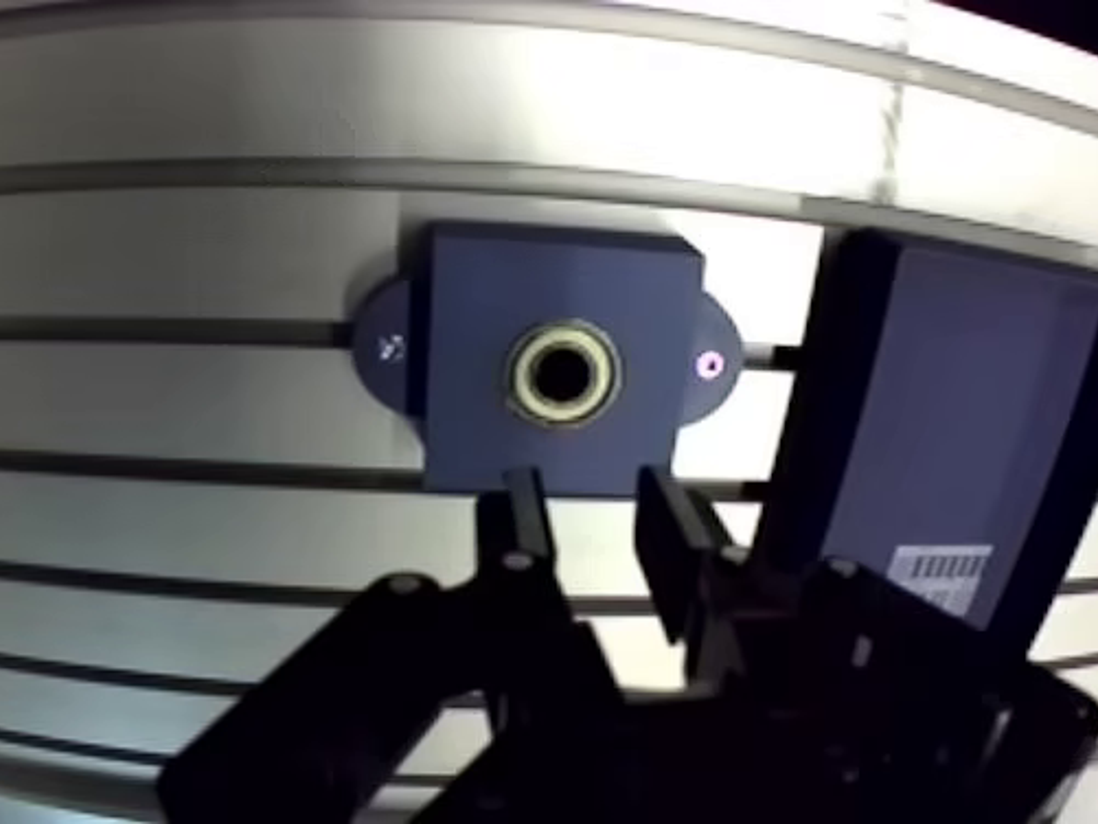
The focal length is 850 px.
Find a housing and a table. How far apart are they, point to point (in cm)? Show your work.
Housing: at (461, 307), depth ≈ 22.6 cm
Table: at (66, 264), depth ≈ 24.3 cm
Gap across the image ≈ 12.4 cm
Depth gap = 24.3 - 22.6 = 1.7 cm
Straight-line distance = √(gap across the image² + depth gap²) = √(12.4² + 1.7²) = 12.5 cm
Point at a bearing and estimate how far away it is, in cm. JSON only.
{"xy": [564, 378], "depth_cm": 23.4}
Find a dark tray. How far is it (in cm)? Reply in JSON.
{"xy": [965, 417], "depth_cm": 26.0}
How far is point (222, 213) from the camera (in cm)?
23.7
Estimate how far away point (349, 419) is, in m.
0.267
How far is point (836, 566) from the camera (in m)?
0.132
